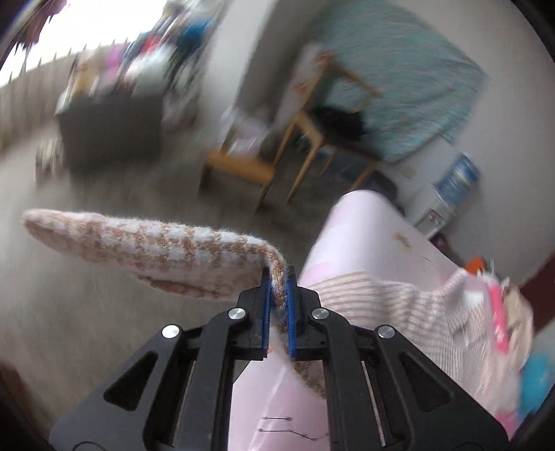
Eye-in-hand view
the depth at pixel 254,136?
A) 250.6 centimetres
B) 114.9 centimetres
B) 114.9 centimetres

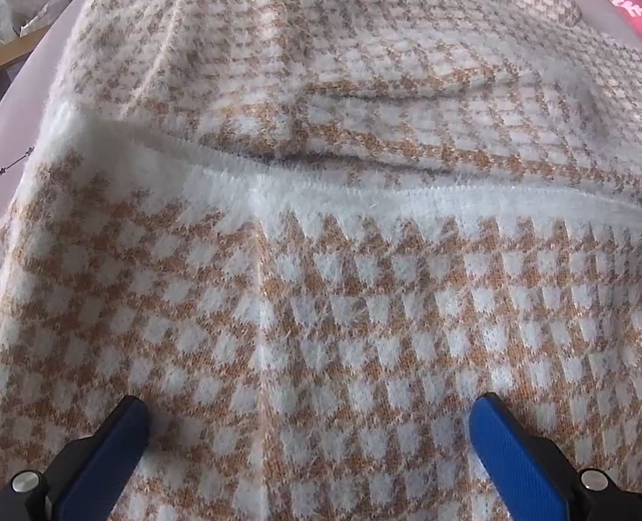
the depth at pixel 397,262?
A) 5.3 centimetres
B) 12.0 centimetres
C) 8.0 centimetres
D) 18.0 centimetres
B) 12.0 centimetres

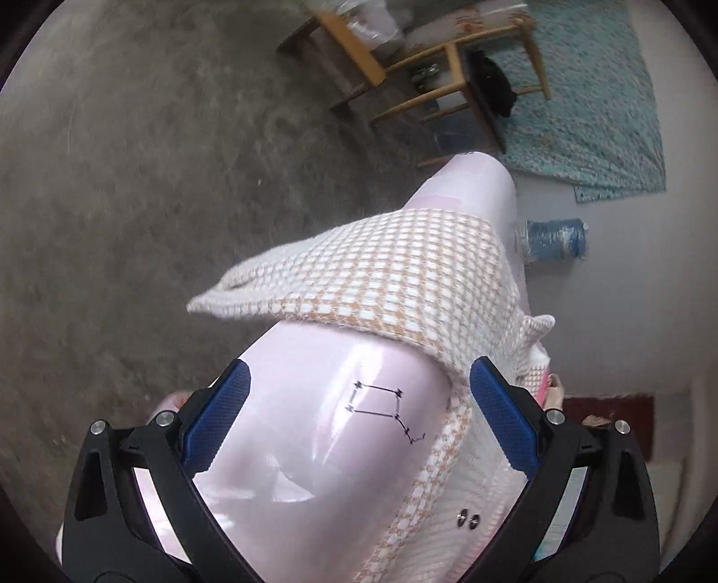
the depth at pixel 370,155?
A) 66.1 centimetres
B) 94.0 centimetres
B) 94.0 centimetres

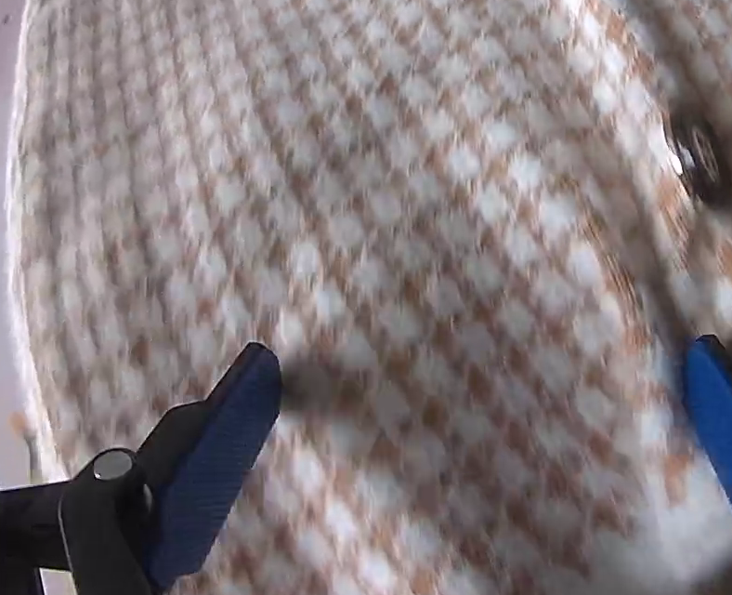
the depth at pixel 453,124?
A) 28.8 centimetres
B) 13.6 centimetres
B) 13.6 centimetres

